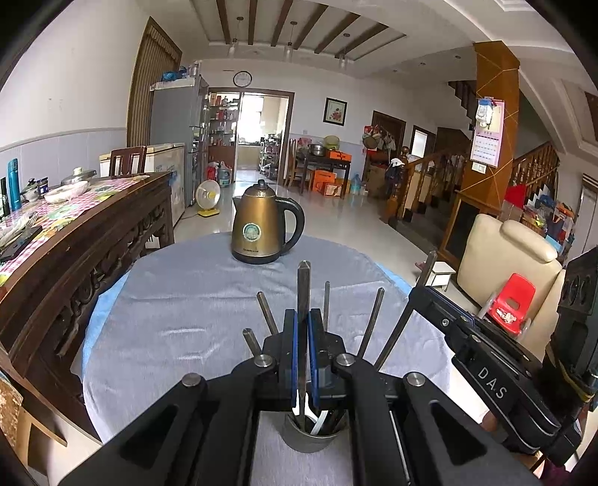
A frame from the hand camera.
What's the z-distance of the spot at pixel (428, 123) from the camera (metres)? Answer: 4.471 metres
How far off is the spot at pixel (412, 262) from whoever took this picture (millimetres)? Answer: 2222 millimetres
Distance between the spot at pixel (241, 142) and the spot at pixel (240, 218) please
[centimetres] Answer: 459.0 centimetres
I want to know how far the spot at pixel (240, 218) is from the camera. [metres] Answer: 0.629 metres
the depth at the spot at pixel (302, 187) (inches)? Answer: 166.5 inches
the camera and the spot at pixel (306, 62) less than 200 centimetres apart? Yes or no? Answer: No
